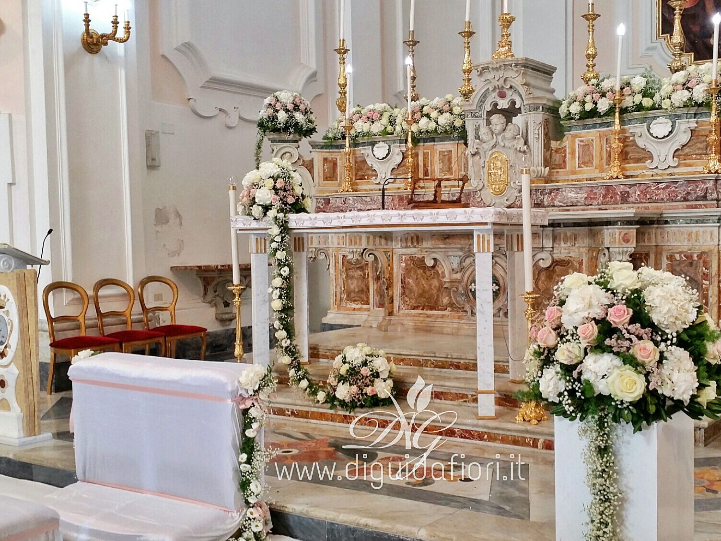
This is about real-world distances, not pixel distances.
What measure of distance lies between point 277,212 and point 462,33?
73.8 inches

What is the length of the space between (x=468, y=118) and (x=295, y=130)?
1.85 meters

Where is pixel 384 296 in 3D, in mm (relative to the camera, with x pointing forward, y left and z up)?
(7956, -244, -256)

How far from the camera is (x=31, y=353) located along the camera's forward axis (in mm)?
5509

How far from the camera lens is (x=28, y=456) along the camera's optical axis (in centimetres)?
521

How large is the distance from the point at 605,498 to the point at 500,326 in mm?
4228

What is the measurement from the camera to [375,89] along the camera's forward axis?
36.9ft

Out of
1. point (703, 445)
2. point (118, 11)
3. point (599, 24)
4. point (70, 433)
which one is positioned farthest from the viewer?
point (599, 24)

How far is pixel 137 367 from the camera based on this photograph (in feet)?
13.2

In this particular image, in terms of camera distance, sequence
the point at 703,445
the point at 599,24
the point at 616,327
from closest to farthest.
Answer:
the point at 616,327 → the point at 703,445 → the point at 599,24

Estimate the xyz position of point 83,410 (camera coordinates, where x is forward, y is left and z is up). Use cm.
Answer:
(424, 144, -73)

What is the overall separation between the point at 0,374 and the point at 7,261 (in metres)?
0.79

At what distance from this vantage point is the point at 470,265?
720 cm

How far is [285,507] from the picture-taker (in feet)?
13.1

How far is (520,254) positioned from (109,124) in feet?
14.7

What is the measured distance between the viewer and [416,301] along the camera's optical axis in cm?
763

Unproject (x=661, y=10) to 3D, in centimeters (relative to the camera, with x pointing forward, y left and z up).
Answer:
(1124, -433, 374)

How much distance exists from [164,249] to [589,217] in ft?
15.7

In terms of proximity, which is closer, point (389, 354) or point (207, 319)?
point (389, 354)

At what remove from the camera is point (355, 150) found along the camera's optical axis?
25.6 feet

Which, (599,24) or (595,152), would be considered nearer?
(595,152)

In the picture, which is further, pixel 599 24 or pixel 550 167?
pixel 599 24

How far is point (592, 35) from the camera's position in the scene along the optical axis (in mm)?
6117
